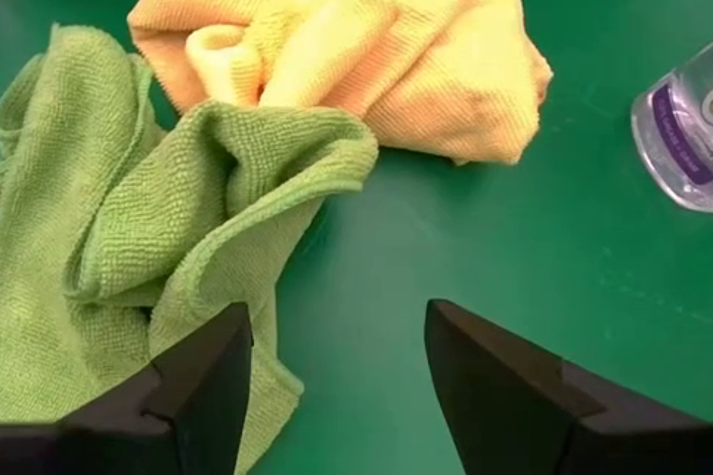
(1) Check whether the end effector's approach axis comes within 40 millimeters of the green cloth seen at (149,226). (Y/N)
Solution: N
